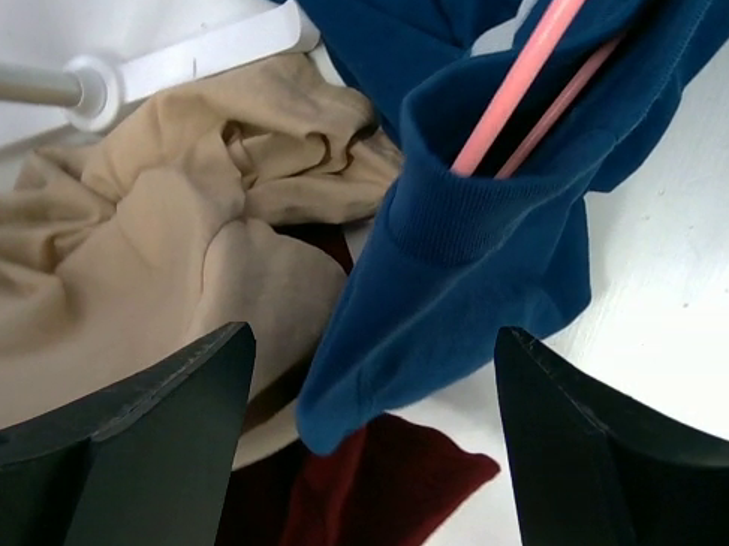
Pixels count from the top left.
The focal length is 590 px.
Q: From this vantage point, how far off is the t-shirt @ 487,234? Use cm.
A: About 11.8 centimeters.
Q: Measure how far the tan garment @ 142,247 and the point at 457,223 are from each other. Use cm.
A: I get 32.3 centimeters.
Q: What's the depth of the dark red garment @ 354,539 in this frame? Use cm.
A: It's roughly 24.5 centimeters from the lens.
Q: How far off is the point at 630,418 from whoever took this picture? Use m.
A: Roughly 0.083 meters.
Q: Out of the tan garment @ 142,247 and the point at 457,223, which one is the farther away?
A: The tan garment @ 142,247 is deeper.
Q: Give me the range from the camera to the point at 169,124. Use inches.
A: About 16.2 inches.
